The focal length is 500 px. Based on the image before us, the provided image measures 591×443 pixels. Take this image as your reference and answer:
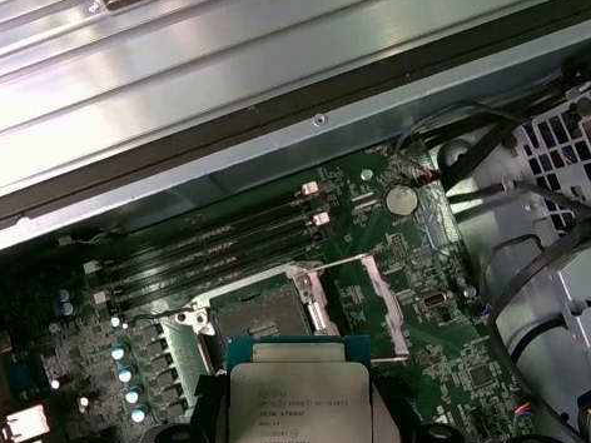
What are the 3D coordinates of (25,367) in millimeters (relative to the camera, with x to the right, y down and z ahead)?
(-175, 95, 314)

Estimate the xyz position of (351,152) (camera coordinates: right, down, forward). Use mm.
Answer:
(36, -46, 326)

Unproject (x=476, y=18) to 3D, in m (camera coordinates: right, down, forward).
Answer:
(0.130, -0.146, 0.354)

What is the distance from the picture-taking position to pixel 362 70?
0.598 feet

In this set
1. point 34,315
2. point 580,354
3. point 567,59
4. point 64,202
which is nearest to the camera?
point 64,202

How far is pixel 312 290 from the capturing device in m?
0.318

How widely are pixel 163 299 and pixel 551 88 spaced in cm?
27.9

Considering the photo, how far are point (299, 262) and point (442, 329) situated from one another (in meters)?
0.102

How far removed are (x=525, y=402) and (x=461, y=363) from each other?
44mm

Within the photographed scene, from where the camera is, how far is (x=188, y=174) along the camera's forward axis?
7.07 inches

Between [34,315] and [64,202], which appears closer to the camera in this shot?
[64,202]

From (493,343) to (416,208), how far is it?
98 millimetres

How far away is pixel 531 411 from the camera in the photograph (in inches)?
12.16

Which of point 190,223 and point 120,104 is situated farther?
point 120,104

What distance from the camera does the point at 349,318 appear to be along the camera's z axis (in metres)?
0.326

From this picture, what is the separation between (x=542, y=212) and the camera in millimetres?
342

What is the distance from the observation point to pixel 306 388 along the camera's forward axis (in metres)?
0.148

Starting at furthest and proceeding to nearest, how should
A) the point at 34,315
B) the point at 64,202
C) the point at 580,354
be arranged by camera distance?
the point at 580,354 > the point at 34,315 > the point at 64,202

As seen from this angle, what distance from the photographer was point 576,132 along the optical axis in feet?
0.921

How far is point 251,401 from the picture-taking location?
0.147 m

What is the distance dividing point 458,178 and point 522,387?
139 mm

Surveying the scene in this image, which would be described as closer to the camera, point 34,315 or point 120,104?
point 34,315

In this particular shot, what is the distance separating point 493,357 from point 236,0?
1.002ft
